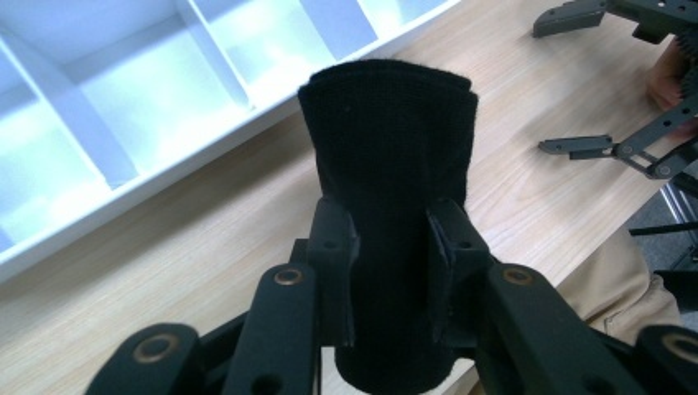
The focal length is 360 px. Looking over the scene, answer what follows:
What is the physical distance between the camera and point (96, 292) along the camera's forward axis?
0.17 meters

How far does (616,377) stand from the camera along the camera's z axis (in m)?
0.05

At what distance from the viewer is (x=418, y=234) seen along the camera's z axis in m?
0.09

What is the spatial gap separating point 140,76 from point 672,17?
0.974 ft

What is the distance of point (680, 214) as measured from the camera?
1.06m

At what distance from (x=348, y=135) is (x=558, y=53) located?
9.85 inches

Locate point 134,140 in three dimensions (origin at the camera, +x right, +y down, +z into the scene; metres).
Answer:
(-0.107, -0.029, 0.177)

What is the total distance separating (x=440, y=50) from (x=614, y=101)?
0.15 metres

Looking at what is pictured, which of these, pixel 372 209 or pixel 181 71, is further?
pixel 181 71

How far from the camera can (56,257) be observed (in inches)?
6.67

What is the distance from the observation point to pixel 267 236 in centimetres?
19.9

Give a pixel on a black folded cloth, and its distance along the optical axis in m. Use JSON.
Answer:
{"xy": [390, 148], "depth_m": 0.085}

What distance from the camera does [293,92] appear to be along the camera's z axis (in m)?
0.12

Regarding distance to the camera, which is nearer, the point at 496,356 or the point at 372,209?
the point at 496,356

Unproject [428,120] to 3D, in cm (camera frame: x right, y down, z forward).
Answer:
(1.9, -1.8, 8.5)

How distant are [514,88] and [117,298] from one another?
27.3 cm

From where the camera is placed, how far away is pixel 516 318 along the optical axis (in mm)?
58

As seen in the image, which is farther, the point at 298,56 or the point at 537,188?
the point at 537,188
